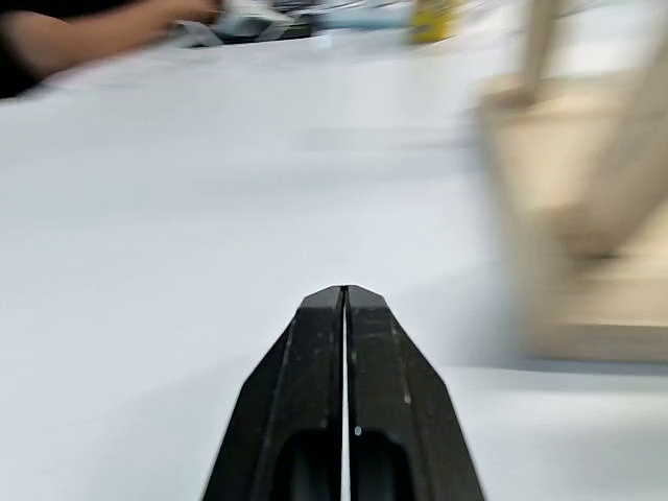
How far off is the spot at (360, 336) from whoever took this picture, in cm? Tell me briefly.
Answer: The spot at (360, 336) appears at a camera distance of 6.8 cm.
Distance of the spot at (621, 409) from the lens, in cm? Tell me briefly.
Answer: Along the camera's viewing axis, the spot at (621, 409) is 10.6 cm out.
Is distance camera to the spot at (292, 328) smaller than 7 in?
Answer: Yes
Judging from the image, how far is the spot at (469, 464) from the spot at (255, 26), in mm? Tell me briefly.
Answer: Straight-line distance, the spot at (469, 464) to the spot at (255, 26): 722 mm.
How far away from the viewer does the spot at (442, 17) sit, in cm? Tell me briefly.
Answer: Relative to the camera, the spot at (442, 17) sits at a depth of 44.3 cm.
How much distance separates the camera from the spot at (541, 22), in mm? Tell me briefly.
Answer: The spot at (541, 22) is at a depth of 199 mm.
